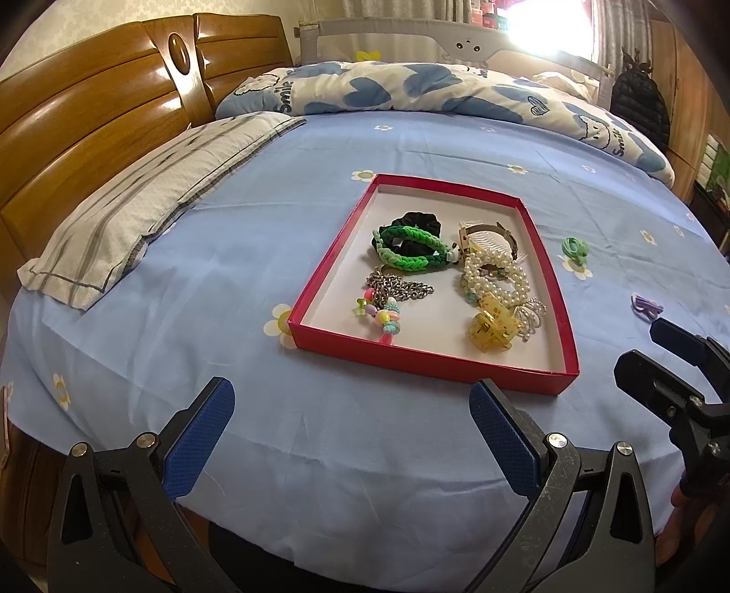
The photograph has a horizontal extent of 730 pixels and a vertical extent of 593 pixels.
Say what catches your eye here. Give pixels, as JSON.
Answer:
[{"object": "black scrunchie", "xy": [418, 221]}, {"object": "clear comb", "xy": [486, 237]}]

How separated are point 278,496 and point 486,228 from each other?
30.2 cm

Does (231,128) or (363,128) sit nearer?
(231,128)

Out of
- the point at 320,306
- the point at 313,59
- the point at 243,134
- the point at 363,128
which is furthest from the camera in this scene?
the point at 313,59

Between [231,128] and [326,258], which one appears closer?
[326,258]

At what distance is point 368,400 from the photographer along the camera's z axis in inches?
6.90

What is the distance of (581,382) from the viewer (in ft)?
0.536

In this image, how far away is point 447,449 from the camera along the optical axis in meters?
0.148

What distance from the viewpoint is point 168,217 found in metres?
0.361

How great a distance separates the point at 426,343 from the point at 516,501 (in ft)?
0.436

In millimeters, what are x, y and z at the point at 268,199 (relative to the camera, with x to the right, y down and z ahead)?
(-125, -151, 387)

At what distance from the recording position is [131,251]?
0.294 metres

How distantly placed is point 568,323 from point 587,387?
0.057 metres

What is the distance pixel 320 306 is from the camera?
234mm

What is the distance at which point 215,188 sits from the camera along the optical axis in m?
0.440

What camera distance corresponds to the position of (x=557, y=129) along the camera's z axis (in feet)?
2.073

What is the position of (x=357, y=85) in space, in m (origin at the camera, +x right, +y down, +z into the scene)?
(0.014, -0.678, 0.698)

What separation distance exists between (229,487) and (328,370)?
0.107 meters
